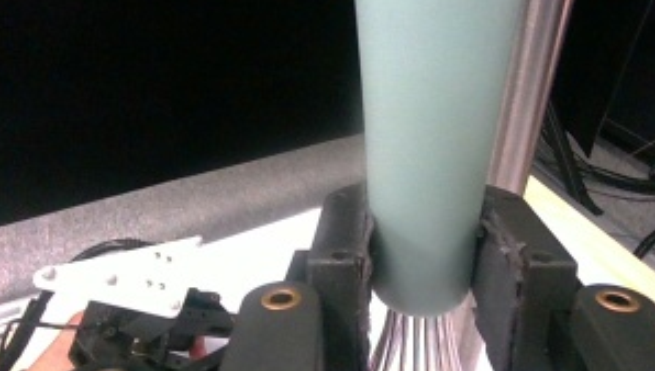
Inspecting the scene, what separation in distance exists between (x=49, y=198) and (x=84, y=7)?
0.501 meters

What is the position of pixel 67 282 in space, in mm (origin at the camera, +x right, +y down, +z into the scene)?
(-134, 50, 258)

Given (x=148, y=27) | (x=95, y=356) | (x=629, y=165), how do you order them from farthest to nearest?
(x=629, y=165)
(x=148, y=27)
(x=95, y=356)

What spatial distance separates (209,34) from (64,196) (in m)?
0.557

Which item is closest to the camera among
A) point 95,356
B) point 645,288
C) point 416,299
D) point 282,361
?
point 282,361

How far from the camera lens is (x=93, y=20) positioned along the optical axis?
1.056m

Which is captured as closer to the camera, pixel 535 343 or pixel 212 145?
pixel 535 343

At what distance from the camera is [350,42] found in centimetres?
132.7

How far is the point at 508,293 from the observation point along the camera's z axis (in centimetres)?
7.4

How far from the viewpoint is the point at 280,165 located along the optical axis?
1.499m

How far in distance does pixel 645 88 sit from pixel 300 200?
1.084 m

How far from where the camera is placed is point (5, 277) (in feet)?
4.330

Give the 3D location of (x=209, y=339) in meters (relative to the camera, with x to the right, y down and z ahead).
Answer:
(-0.085, 0.114, 0.357)

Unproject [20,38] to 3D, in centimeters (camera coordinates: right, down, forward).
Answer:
(-61.1, -29.5, 102.9)

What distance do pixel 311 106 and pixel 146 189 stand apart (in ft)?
1.817

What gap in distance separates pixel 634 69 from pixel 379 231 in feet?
5.334

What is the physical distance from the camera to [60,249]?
1360mm

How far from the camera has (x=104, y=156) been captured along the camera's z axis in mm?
1246

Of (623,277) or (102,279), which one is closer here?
(102,279)

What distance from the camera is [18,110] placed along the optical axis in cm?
111.1

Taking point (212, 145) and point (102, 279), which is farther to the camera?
point (212, 145)

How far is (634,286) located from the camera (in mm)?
432

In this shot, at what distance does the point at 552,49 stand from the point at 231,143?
1.294 metres
